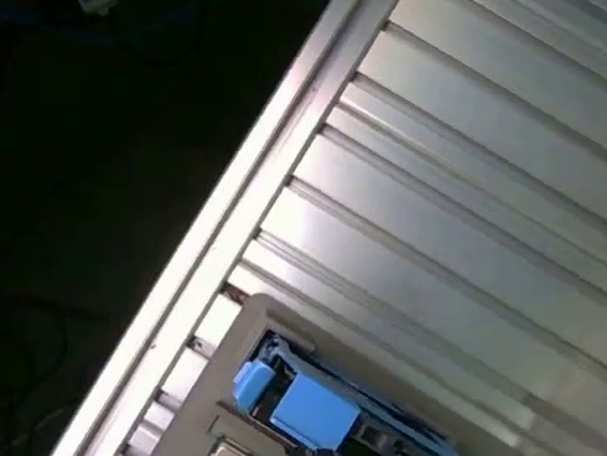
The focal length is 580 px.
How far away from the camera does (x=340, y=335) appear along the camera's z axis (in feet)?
1.197

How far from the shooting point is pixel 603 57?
1.276 ft

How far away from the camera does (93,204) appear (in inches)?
47.08

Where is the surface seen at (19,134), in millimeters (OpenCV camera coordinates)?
(-599, -198, 1199)

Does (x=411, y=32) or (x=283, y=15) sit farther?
(x=283, y=15)

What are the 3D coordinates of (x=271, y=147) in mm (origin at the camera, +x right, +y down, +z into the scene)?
(-21, -52, 377)

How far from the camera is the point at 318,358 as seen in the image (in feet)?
1.138

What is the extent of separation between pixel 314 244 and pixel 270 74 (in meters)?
0.934

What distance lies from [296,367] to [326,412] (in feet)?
0.064

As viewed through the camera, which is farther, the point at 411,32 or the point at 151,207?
the point at 151,207

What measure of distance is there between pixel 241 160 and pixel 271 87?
2.956 feet

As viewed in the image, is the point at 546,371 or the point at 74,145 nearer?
the point at 546,371

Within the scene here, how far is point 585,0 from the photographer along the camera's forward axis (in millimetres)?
392

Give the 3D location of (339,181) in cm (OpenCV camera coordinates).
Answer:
(2.3, -3.0, 37.5)

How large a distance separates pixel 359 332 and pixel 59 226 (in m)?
0.991

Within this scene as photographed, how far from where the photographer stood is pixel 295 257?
370 millimetres

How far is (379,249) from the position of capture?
1.219ft

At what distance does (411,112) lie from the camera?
38.2 cm

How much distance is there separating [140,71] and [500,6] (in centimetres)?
97.8

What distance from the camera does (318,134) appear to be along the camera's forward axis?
1.235 ft

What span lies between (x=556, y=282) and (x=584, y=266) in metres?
0.021
